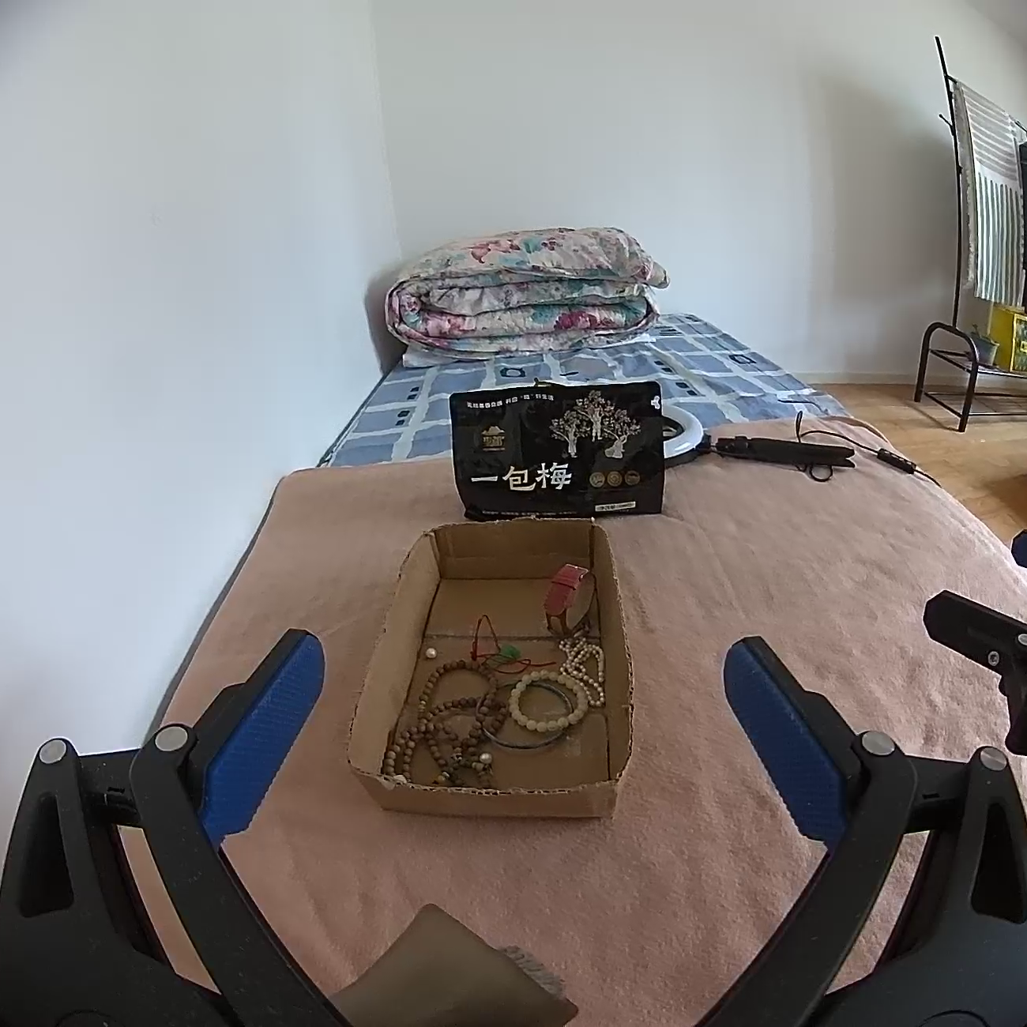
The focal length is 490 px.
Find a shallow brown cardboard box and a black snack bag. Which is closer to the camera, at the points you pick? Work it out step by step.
Shallow brown cardboard box: pixel (462, 572), depth ≈ 47.4 cm
Black snack bag: pixel (546, 451), depth ≈ 53.9 cm
Depths: 47.4 < 53.9
Closer to the camera: shallow brown cardboard box
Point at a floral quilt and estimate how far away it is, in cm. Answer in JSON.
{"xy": [546, 290], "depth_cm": 117.9}
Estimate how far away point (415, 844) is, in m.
0.254
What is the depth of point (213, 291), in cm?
49.7
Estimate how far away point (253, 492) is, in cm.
60.5
